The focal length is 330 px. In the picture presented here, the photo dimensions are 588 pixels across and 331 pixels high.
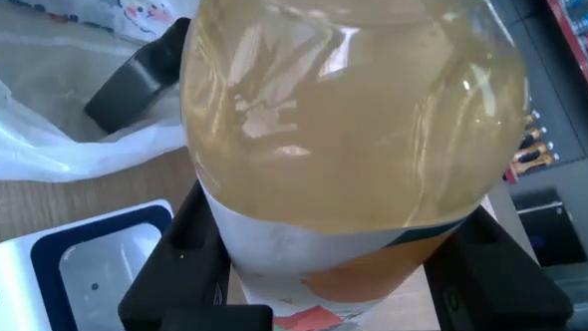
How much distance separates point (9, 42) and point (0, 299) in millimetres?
211

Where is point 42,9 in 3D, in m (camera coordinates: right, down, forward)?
(-0.237, -0.147, 0.298)

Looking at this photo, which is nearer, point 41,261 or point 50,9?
point 41,261

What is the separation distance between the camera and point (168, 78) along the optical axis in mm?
280

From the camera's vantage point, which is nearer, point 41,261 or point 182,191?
point 41,261

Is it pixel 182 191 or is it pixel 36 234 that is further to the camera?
pixel 182 191

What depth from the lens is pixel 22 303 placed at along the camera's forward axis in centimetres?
21.3

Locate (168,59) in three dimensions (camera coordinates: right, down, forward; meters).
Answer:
(-0.111, -0.094, 0.283)

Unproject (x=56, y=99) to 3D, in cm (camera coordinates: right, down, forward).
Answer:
(-21.7, -6.1, 28.9)

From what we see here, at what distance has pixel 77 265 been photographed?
24.9cm

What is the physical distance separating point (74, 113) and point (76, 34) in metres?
0.087

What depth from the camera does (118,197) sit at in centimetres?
29.5

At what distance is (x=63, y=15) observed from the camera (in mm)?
312

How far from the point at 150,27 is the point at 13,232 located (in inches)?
10.01

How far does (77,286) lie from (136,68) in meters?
0.183

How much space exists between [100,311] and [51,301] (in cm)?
3.8

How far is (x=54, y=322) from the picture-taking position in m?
0.218

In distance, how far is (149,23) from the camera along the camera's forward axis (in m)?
0.370

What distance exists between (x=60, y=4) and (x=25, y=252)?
0.237 m

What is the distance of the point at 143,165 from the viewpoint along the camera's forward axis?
1.037 feet

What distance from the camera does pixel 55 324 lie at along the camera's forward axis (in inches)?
8.56
